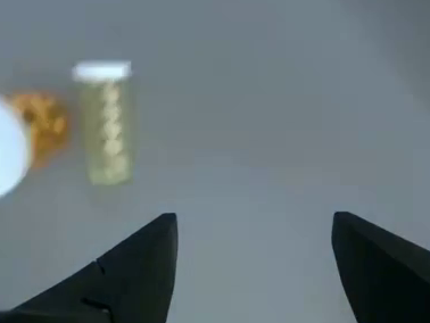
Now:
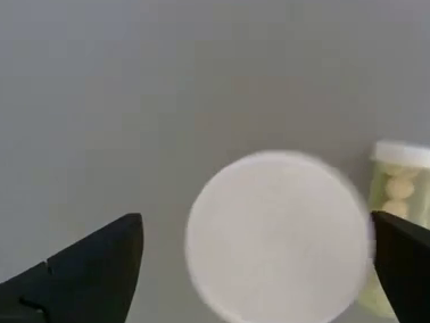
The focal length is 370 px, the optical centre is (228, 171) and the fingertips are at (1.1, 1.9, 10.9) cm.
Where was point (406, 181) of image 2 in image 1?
[111, 89]
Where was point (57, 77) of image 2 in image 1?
out of view
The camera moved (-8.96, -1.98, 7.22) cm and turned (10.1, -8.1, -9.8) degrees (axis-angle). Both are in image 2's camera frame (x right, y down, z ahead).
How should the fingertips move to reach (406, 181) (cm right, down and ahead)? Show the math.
In image 1: (111, 89)
Lens distortion: small
Without the rotation = (111, 89) rotated by (-10.1, 8.1, 9.8) degrees = (178, 144)
Parallax in x = 178 − 406 = -228 px
Pixels from centre = 178 − 228 = -50 px
Depth = (focal length × move right − pixels from centre × move ahead) ÷ parallax = (370 × (-8.96) − (-50) × 7.22) ÷ (-228) = (-3315.2 − (-361)) ÷ (-228) = -2954.2 ÷ (-228) = 13.0 cm
Right of the camera = (x − centre x) × depth ÷ focal length = (406 − 228) × 13.0 ÷ 370 = 6.3 cm
Down from the camera = (y − centre y) × depth ÷ focal length = (181 − 171) × 13.0 ÷ 370 = 0.4 cm
From the fingertips = (right, down, depth) − fingertips = (6.3, 0.4, 13.0) − (1.1, 1.9, 10.9) = (5.2, -1.5, 2.1) cm
Between the fingers? no
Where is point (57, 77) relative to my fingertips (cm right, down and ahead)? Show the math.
In image 1: out of view, so can't triangulate
Depth ≈ 15.7 cm
Right of the camera = (x − centre x) × depth ÷ focal length = (57 − 228) × 15.7 ÷ 370 = -7.3 cm
Down from the camera = (y − centre y) × depth ÷ focal length = (77 − 171) × 15.7 ÷ 370 = -4.0 cm
From the fingertips = (right, down, depth) − fingertips = (-7.3, -4.0, 15.7) − (1.1, 1.9, 10.9) = (-8.4, -5.9, 4.8) cm
Between the fingers? no
